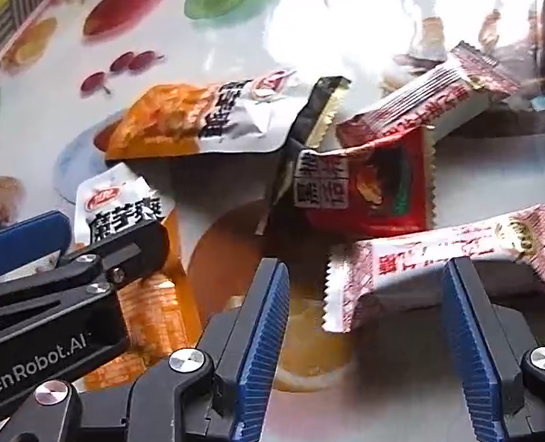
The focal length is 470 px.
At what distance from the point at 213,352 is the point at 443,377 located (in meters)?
0.074

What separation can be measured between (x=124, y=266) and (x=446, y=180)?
11.7cm

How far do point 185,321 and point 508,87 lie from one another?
0.149 meters

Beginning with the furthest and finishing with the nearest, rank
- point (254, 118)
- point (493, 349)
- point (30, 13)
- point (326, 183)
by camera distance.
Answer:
point (30, 13) → point (254, 118) → point (326, 183) → point (493, 349)

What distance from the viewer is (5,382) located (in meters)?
0.095

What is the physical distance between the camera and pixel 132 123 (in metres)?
0.240

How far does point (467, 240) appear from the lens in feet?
0.409

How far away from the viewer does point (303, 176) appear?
0.155 meters

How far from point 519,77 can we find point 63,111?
0.910ft

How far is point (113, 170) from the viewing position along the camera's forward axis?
223 mm

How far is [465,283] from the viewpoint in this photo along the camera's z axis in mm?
101

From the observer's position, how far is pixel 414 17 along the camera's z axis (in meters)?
0.209

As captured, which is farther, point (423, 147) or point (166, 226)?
point (166, 226)

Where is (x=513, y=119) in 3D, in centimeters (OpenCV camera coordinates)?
(9.1, -3.7, 15.8)

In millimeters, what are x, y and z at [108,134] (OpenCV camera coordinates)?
(-95, -46, 254)

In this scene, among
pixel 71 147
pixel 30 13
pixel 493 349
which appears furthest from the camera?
pixel 30 13

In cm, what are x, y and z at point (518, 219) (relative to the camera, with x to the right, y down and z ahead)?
(7.3, 0.1, 12.5)

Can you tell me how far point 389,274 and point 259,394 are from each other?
0.059 metres

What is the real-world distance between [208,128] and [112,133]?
8.9 cm

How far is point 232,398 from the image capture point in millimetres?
79

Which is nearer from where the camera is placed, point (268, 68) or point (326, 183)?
point (326, 183)

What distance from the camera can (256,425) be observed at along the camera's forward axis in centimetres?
8.1

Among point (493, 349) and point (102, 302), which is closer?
point (493, 349)
